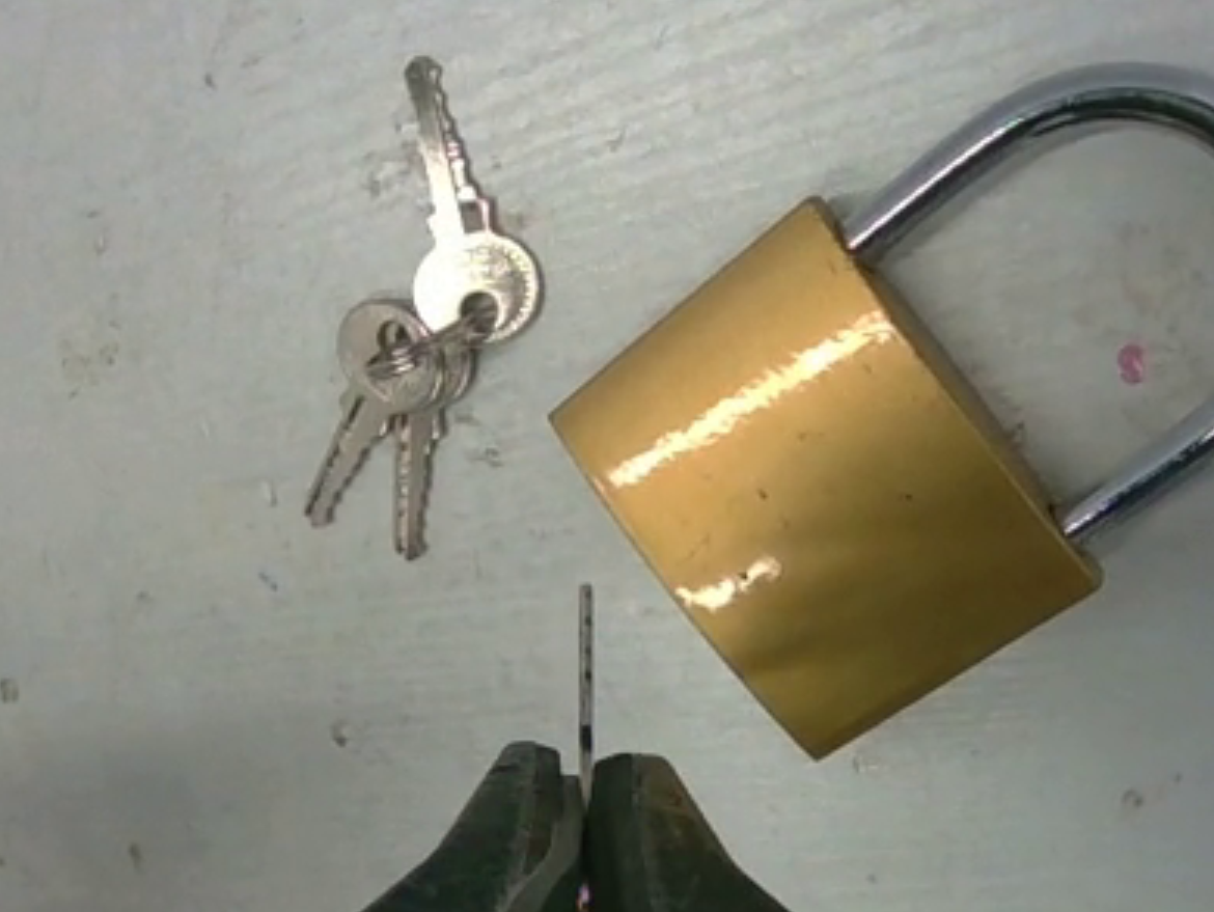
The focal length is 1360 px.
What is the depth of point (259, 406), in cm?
23.3
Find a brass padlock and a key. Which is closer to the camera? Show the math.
Brass padlock: pixel (826, 499), depth ≈ 18.8 cm
Key: pixel (477, 263), depth ≈ 21.0 cm
Depths: 18.8 < 21.0
Closer: brass padlock
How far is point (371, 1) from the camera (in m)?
0.204
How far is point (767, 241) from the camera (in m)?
0.184
